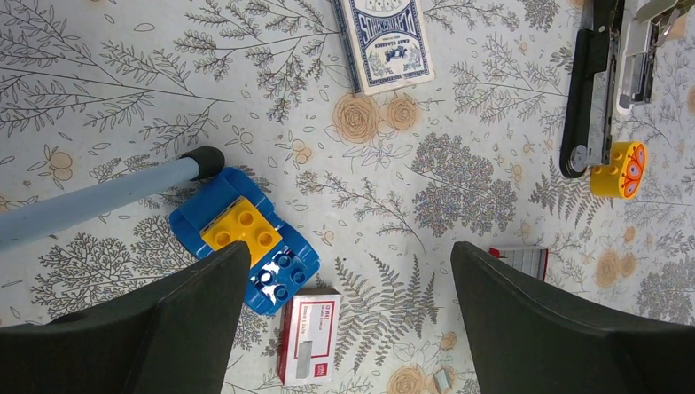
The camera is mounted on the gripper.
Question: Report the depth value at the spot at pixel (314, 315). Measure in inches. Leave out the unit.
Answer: 10.9

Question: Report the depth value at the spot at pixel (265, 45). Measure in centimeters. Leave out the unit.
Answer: 26.2

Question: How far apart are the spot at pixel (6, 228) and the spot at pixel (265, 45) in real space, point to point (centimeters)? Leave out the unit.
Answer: 18.4

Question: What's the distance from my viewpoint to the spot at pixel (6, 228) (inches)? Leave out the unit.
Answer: 5.2

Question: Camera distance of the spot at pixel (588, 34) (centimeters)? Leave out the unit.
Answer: 38.0

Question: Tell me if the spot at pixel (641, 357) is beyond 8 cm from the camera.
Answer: Nope.

